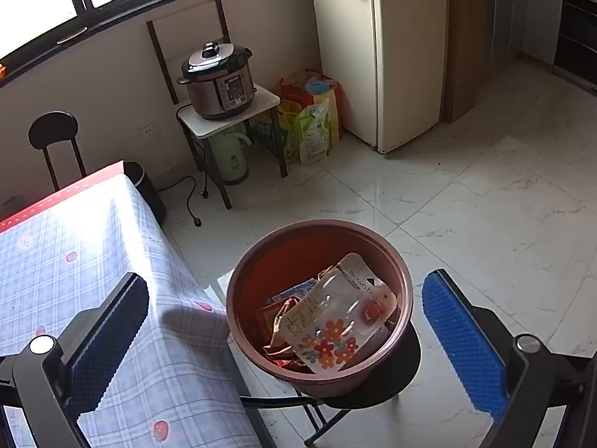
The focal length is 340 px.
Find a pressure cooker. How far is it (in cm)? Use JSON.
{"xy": [221, 82], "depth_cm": 123.9}
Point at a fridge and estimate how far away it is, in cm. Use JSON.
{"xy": [395, 2], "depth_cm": 119.4}
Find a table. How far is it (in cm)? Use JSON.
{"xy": [25, 290], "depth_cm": 47.2}
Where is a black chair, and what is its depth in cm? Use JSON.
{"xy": [53, 128], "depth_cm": 100.3}
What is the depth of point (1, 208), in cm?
124.1
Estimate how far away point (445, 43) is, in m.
1.489
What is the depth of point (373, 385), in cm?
55.1
